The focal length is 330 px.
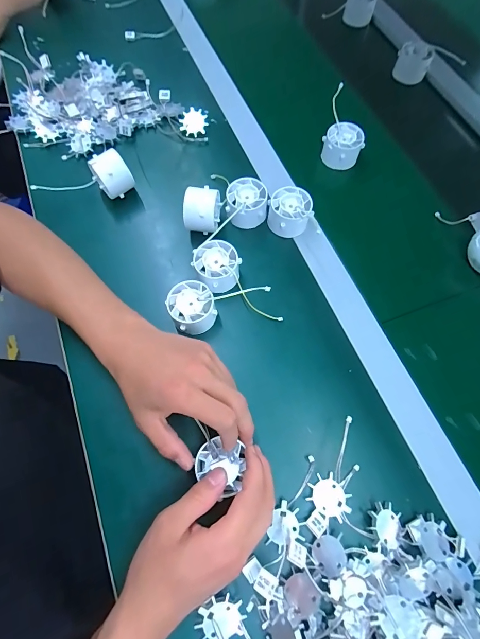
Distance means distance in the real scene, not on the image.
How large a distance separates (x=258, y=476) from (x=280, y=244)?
273mm

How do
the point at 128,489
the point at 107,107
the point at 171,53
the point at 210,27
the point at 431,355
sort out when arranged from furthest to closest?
the point at 210,27
the point at 171,53
the point at 107,107
the point at 431,355
the point at 128,489

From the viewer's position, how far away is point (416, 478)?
1.042ft

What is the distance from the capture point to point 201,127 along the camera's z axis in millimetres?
483

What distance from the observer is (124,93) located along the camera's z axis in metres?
0.484

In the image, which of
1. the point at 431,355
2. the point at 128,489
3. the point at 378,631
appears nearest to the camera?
the point at 378,631

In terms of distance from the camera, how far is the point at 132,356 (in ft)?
0.951

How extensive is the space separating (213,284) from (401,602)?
0.316 metres

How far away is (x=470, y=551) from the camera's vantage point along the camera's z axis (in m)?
0.290

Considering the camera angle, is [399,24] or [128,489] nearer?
[128,489]

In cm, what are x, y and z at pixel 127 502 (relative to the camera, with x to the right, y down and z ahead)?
(-10.2, 16.7, 30.2)

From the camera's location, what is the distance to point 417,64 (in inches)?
20.76

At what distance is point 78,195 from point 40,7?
15.43 inches

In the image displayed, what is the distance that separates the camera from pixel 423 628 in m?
0.235

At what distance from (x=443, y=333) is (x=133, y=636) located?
0.399 metres

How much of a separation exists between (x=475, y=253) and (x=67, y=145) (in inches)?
21.61

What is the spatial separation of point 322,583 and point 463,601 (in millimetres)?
113

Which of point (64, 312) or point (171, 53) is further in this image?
point (171, 53)

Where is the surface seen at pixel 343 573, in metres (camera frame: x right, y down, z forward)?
(0.086, 0.211, 0.275)

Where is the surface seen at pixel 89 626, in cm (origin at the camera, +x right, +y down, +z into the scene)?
(-10.8, 22.1, 23.9)

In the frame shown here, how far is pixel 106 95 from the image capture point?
1.583 feet

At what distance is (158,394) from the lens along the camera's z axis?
0.886 feet

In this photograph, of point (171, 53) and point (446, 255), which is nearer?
point (446, 255)
